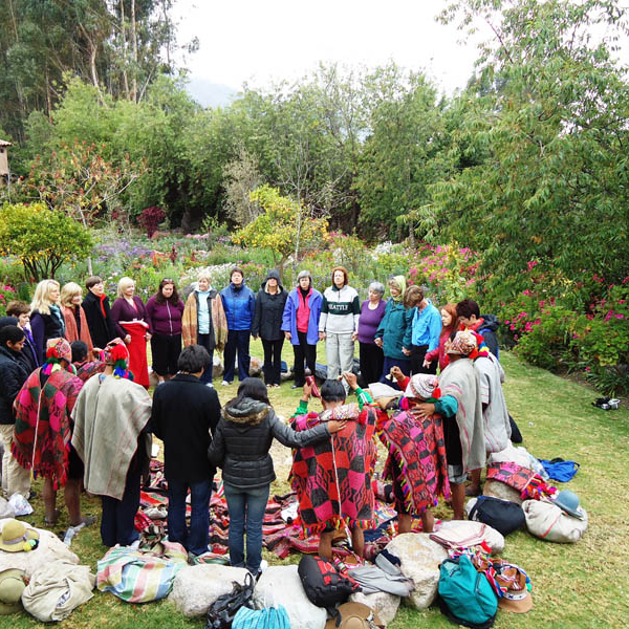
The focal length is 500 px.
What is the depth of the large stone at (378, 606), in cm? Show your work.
Opposite edges: (350, 600), (401, 600)
Physical size ≈ 31.0 cm
Apparent size = 401 - 350 = 51 px
Distance = focal length × physical size / apparent size = 500 × 31.0 / 51 = 303.9 cm
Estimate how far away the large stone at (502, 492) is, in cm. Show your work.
Opposite edges: (482, 487), (521, 497)
Physical size ≈ 34.6 cm
Apparent size = √((521 - 482)² + (497 - 487)²) = 40 px
Distance = focal length × physical size / apparent size = 500 × 34.6 / 40 = 432.5 cm
